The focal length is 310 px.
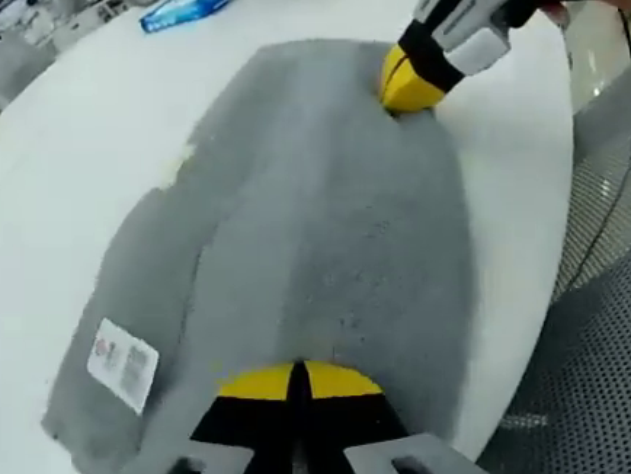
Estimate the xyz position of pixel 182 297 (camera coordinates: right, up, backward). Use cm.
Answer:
(-6.4, -3.0, -13.9)

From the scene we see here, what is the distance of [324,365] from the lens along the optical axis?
10.5 centimetres

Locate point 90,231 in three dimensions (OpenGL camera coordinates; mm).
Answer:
(-164, 3, -183)

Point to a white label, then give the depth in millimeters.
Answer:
[122, 365], 119 millimeters

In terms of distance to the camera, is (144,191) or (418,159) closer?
(418,159)

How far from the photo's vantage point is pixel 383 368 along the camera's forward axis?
0.384 feet

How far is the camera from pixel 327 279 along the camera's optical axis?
137 mm

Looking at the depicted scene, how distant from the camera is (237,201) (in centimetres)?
16.7

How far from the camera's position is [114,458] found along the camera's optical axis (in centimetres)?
9.7

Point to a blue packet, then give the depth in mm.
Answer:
[186, 7], 380 mm

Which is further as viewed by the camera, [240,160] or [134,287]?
[240,160]

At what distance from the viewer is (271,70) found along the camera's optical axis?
0.230m

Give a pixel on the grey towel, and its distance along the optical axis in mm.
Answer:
(310, 230), 150 mm

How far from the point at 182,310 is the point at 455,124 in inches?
8.14

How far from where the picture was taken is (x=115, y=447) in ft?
0.330

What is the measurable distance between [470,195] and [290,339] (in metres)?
0.125

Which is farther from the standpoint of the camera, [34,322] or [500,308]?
[34,322]

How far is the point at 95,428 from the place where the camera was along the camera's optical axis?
105mm

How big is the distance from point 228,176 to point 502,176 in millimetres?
170

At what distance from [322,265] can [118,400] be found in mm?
121

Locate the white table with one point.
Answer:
(5,230)
